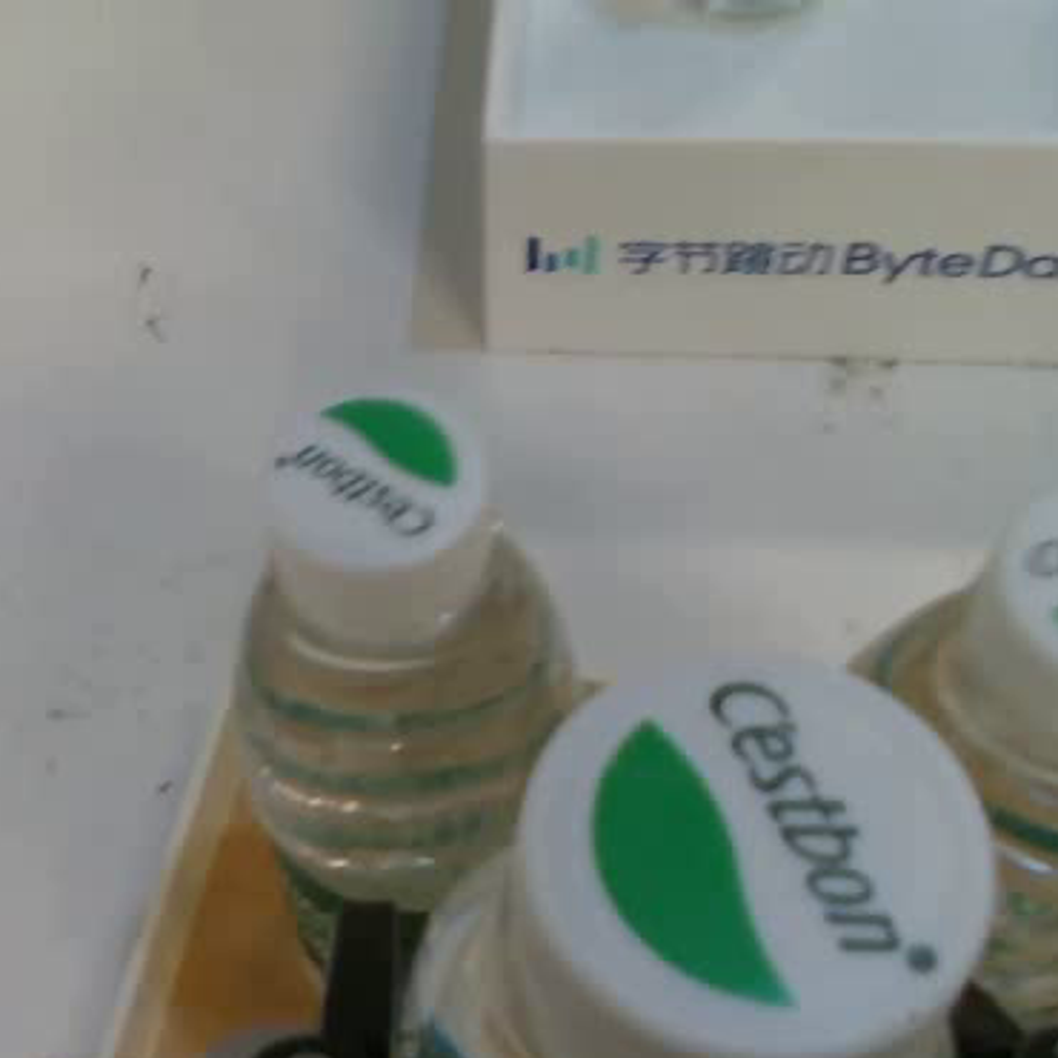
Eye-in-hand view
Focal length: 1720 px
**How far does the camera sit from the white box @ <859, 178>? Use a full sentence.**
The picture puts the white box @ <859, 178> at a depth of 39.9 centimeters.

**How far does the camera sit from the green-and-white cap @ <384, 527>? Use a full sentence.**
The picture puts the green-and-white cap @ <384, 527> at a depth of 22.8 centimeters.

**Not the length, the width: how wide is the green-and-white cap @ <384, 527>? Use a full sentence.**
To fit around the green-and-white cap @ <384, 527>, the fingers should spread 2.9 centimeters.

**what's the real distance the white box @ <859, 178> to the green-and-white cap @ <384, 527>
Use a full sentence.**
The segment joining the white box @ <859, 178> and the green-and-white cap @ <384, 527> has a length of 22.8 centimeters.

